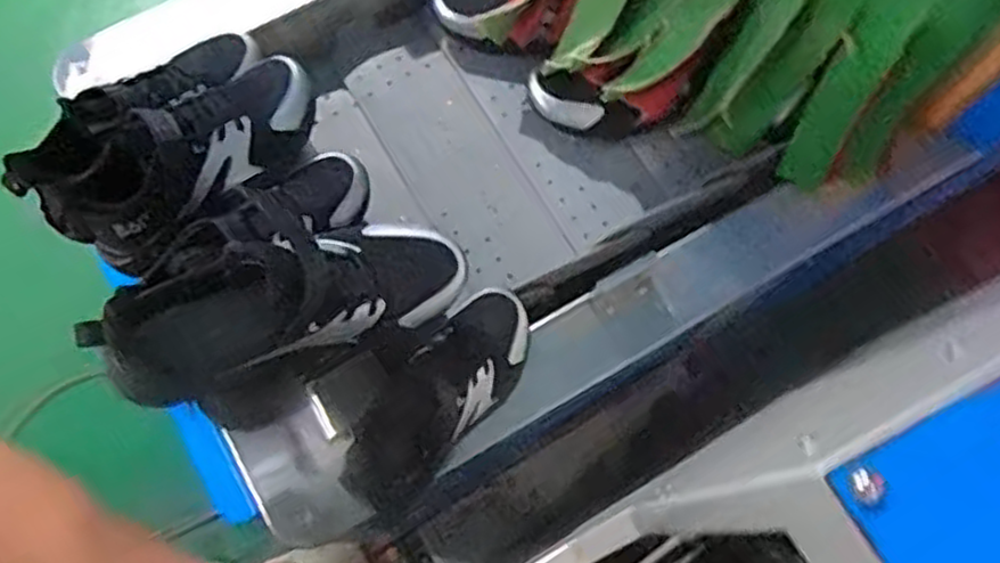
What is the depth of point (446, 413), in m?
0.712
